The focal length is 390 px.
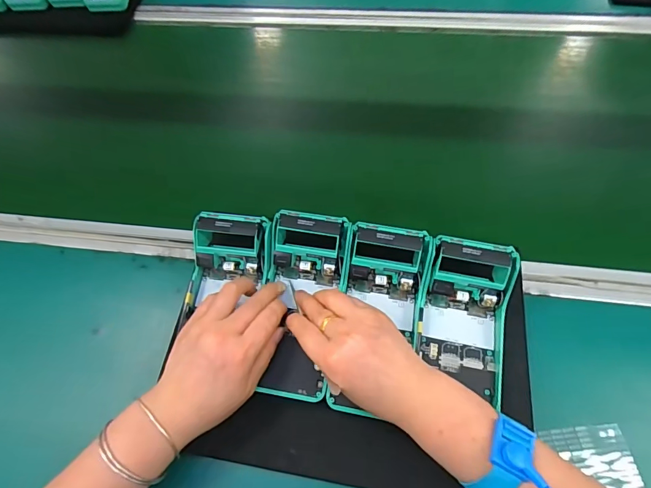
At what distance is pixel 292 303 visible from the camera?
1.285ft

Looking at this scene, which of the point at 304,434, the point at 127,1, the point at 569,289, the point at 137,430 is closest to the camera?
the point at 137,430

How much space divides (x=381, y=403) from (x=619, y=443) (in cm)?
22.5

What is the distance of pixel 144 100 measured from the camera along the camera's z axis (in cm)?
76.5

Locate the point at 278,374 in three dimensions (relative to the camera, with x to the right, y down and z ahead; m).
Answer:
(-0.044, 0.120, 0.359)

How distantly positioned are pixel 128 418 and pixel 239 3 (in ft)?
3.261

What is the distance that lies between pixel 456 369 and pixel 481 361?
0.082ft

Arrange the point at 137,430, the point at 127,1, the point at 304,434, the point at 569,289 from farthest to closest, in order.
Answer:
the point at 127,1, the point at 569,289, the point at 304,434, the point at 137,430

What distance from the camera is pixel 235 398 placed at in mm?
325

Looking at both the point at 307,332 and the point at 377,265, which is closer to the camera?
the point at 307,332

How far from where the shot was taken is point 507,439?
27.9cm

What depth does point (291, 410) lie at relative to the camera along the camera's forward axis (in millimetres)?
347

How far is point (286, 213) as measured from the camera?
0.384m

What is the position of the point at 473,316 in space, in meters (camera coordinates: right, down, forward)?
(0.144, 0.071, 0.390)

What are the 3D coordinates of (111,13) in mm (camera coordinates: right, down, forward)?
(-378, -408, 668)

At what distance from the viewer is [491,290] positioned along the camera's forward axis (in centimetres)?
37.5

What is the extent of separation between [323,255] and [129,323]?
0.427 metres

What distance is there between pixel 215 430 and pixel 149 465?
0.054 meters

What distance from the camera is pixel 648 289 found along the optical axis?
1.363 feet

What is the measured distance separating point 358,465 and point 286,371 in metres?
0.098

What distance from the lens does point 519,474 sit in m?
0.266

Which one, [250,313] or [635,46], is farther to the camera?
[635,46]

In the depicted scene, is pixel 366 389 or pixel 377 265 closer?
pixel 366 389
